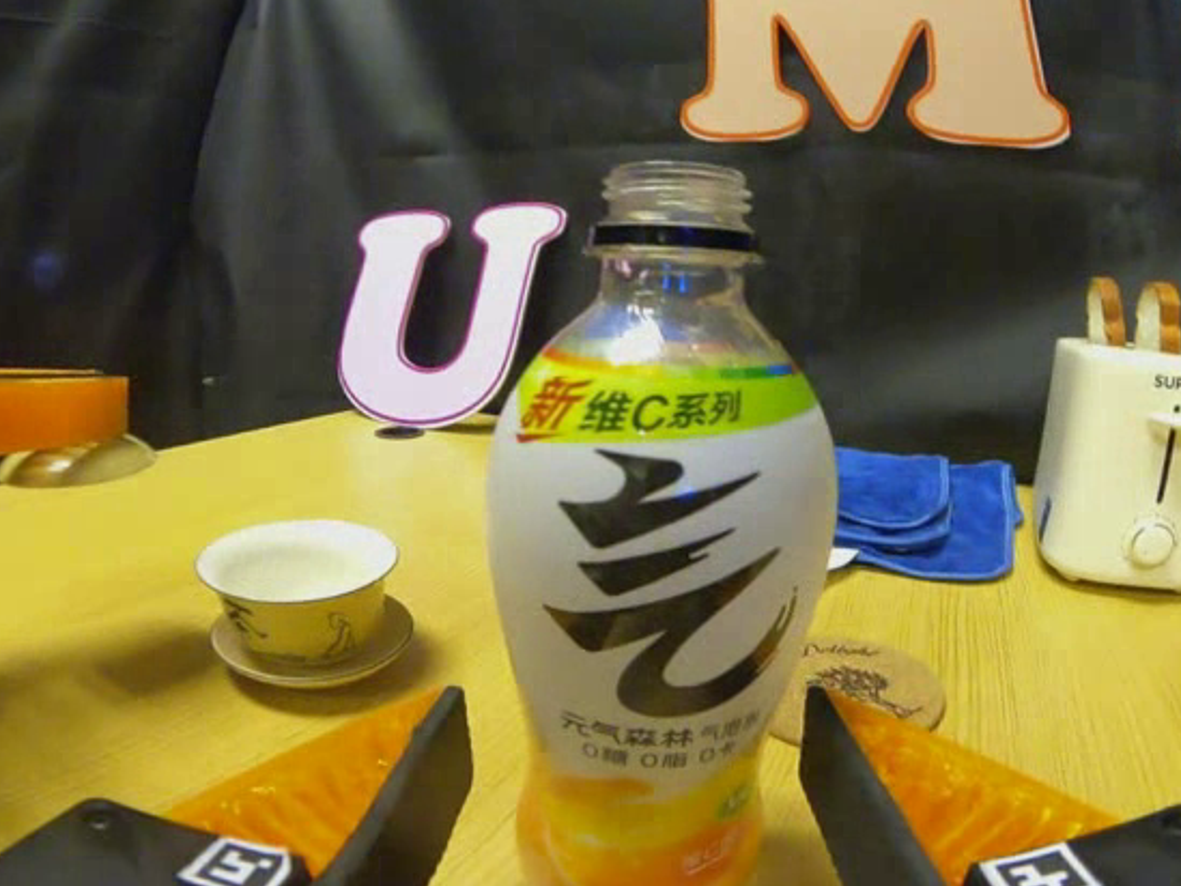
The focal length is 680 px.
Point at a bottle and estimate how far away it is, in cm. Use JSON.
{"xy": [659, 437], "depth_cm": 9.5}
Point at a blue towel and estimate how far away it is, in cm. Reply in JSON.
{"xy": [973, 555], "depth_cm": 36.6}
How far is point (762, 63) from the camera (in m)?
0.571
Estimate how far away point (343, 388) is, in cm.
76.7
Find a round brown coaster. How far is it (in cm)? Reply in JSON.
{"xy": [859, 667], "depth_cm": 25.9}
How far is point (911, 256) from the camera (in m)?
0.555
